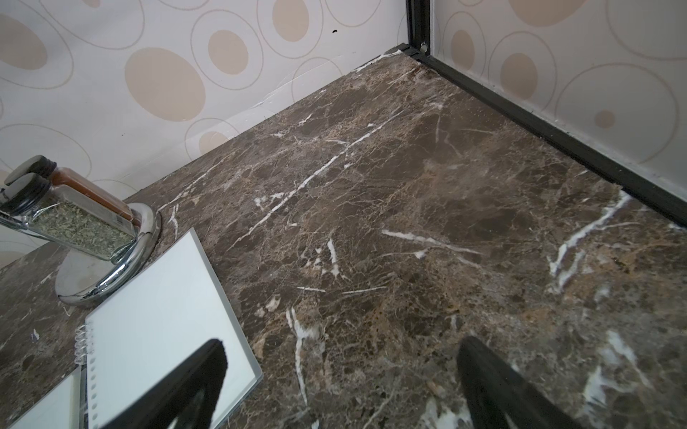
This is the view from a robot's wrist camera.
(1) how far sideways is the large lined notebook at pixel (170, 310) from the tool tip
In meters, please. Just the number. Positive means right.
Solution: -0.185
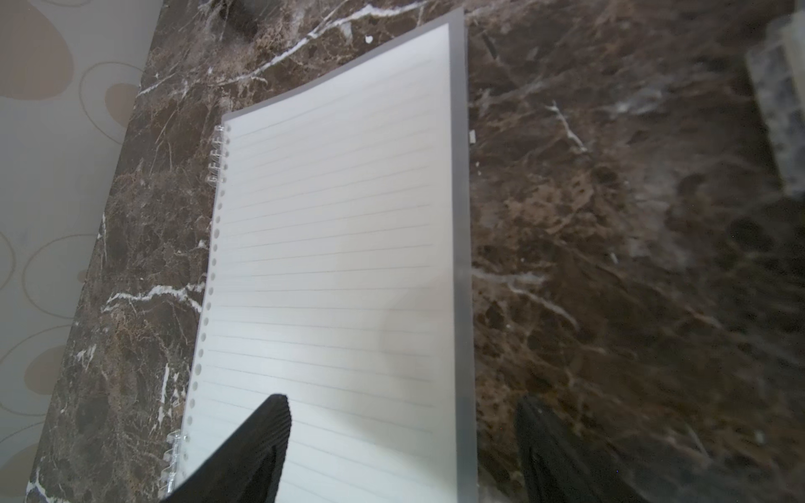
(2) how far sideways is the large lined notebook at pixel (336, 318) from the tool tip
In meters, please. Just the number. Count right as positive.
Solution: -0.033
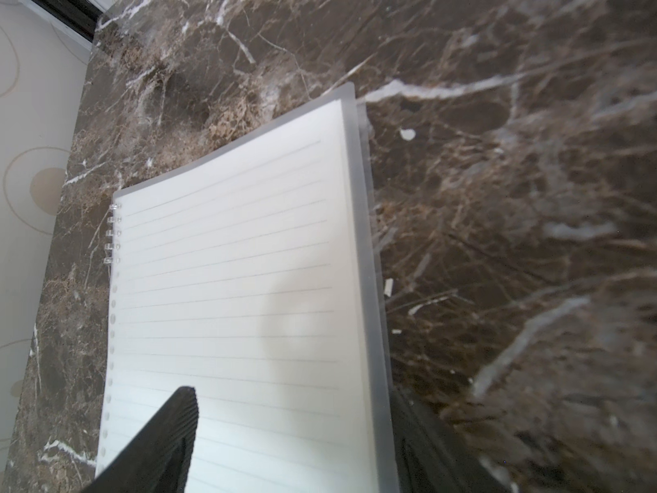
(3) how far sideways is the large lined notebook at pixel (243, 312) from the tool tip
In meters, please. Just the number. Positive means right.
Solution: -0.024
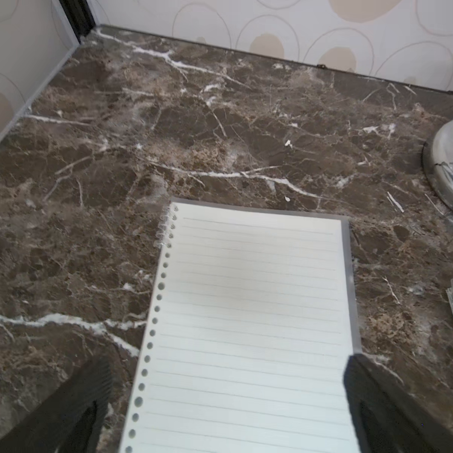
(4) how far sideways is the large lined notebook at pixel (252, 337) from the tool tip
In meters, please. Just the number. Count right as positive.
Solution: +0.024
